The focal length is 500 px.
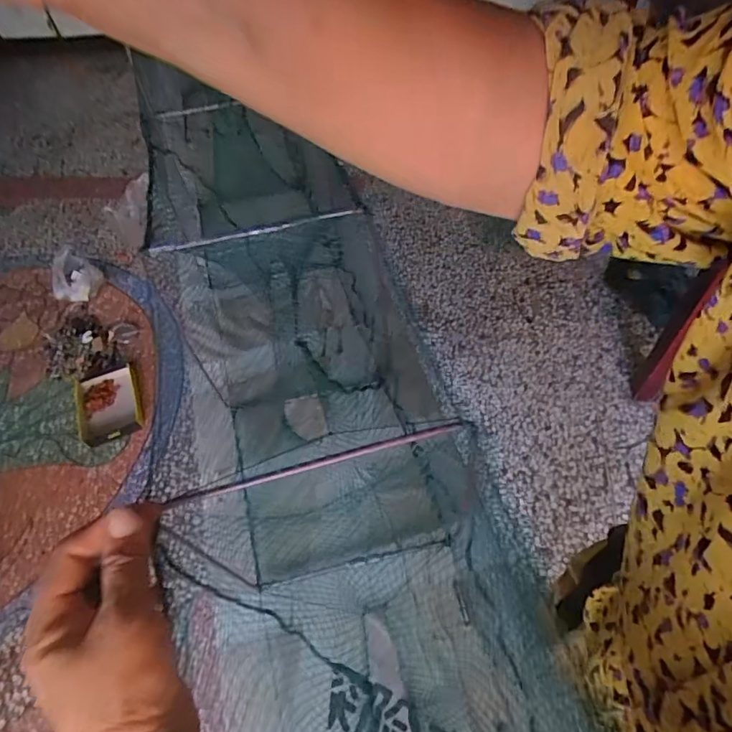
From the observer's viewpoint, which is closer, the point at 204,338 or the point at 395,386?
the point at 395,386

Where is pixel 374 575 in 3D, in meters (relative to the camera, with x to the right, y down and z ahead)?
(0.009, 0.212, 0.511)

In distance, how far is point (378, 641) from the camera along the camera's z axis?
47.6cm

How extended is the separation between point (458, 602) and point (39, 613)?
38.7 cm

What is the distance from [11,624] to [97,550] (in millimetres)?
1218

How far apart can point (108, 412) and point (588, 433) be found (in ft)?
4.41

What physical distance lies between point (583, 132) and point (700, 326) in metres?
0.10

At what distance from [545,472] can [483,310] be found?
572 mm

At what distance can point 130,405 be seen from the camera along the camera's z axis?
4.759 ft

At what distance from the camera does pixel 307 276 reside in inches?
29.44

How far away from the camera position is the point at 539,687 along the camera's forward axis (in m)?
0.46

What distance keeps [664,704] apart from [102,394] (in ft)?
5.01

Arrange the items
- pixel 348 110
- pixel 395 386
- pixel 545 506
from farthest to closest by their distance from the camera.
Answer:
pixel 545 506 → pixel 395 386 → pixel 348 110

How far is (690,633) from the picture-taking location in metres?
0.23

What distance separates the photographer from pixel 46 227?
1875mm

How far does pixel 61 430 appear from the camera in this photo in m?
1.40

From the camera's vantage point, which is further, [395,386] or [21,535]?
[21,535]

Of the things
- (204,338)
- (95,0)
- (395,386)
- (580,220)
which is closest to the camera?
(95,0)

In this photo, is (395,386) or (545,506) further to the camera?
(545,506)

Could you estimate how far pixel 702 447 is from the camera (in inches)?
9.10

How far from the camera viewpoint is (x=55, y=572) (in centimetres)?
23.2

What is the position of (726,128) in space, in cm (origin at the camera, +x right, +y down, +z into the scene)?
(12.5, -8.2, 17.5)

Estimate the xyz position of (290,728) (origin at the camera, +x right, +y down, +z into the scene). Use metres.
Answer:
(-0.067, 0.321, 0.446)
